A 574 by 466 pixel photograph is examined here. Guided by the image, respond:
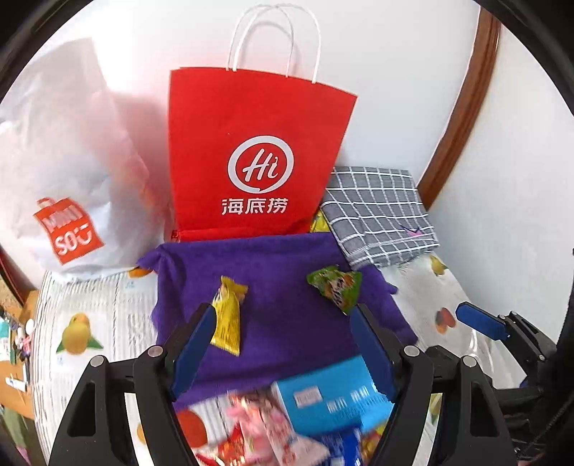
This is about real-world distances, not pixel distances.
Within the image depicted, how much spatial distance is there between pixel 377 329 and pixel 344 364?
0.152 metres

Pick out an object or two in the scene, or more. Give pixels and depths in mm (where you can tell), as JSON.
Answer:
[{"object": "fruit-print tablecloth", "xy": [79, 322]}, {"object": "yellow snack packet", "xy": [227, 317], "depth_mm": 234}, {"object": "purple cloth", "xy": [287, 322], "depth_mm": 290}, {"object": "blue packet", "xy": [333, 398], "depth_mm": 178}, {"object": "folded grey checked cloth", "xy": [380, 214], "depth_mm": 439}, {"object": "green triangular packet", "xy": [337, 286], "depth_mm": 306}]

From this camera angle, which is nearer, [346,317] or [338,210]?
[346,317]

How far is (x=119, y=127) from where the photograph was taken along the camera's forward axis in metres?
0.178

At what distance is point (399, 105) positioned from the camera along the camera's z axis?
37.2cm

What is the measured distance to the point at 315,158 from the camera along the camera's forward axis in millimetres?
284

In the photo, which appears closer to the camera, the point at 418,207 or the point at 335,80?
the point at 335,80

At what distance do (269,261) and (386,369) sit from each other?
0.974 ft

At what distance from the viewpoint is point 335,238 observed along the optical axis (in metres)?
0.374

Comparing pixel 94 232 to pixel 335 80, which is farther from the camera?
pixel 335 80

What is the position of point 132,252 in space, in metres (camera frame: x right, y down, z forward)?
(-0.210, 0.004, 0.257)

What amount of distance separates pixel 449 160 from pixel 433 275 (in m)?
0.374

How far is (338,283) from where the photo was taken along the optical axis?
305 mm

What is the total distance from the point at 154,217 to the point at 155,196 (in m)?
0.032

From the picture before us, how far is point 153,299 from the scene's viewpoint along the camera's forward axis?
0.876ft

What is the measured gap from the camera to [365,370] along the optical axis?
20.4cm

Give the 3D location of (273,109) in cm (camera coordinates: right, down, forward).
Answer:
(-1.0, -15.6, 21.2)

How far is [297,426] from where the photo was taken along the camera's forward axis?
15.4 centimetres
